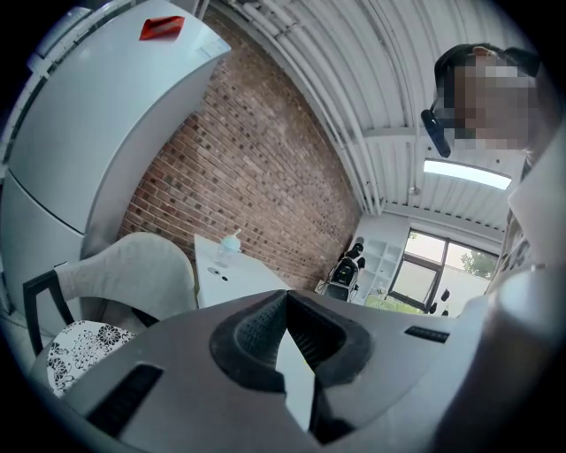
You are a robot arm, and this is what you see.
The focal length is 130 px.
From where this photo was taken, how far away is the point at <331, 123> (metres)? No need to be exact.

The distance from the camera to the point at <331, 123> is 1.3 m.

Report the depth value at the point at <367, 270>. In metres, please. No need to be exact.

From where the picture was taken, the point at <367, 270> is about 2.3 m away.

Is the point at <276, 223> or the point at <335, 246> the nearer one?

Between the point at <335, 246> and the point at <276, 223>, the nearer to the camera turns out to be the point at <276, 223>.

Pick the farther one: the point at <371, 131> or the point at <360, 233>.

Between the point at <371, 131> and the point at <360, 233>, the more distant from the lens is the point at <360, 233>.

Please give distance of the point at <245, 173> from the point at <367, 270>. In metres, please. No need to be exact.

The actual distance between the point at <245, 173> and the point at <367, 270> is close to 2.7 m.

